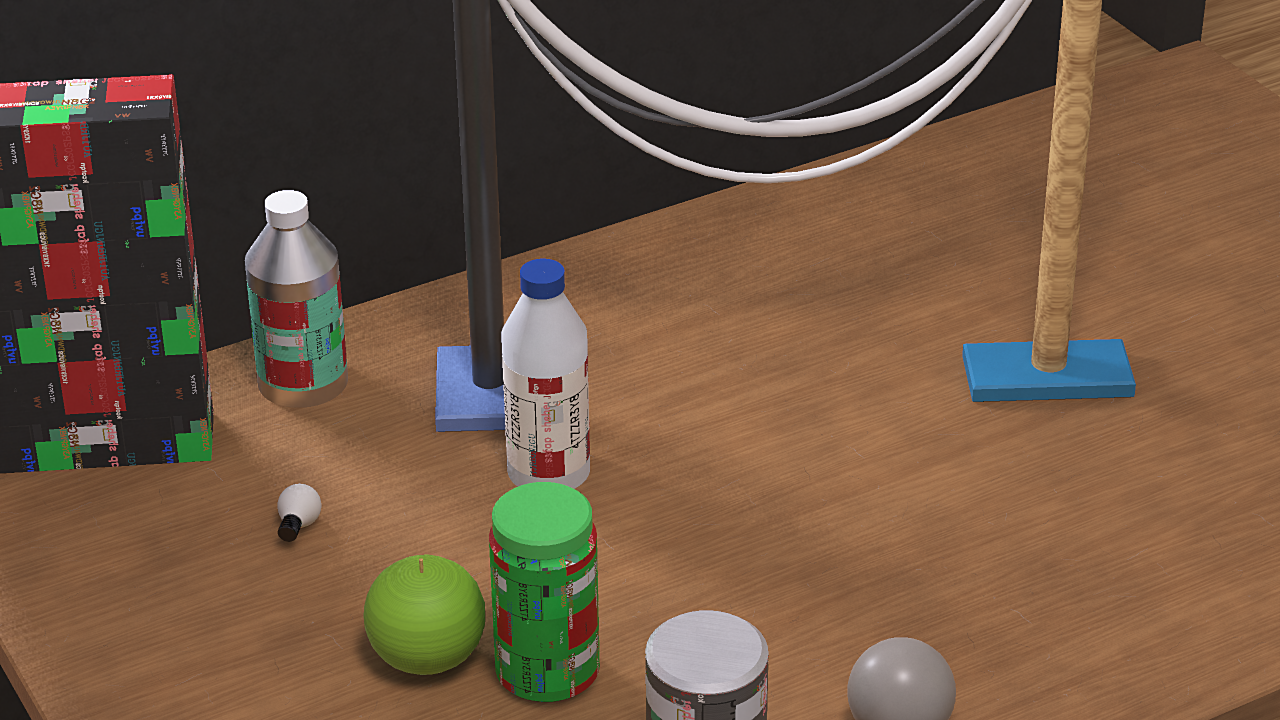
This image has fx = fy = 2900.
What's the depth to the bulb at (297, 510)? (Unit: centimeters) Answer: 199
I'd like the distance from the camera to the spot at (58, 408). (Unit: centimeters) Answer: 203
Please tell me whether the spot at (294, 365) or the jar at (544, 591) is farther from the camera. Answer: spot at (294, 365)
